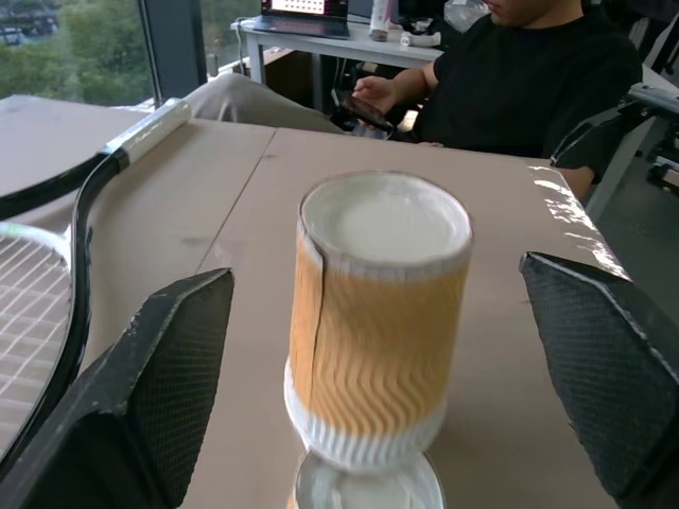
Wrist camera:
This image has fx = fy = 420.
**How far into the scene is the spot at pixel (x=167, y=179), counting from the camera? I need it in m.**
around 0.436 m

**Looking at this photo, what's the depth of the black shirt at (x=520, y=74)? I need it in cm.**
around 83.3 cm

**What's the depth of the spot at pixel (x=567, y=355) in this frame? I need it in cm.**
around 8.2 cm

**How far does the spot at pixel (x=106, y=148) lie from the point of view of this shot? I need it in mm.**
around 411 mm

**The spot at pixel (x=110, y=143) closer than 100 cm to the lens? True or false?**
true

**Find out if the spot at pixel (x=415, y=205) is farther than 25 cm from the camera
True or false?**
false

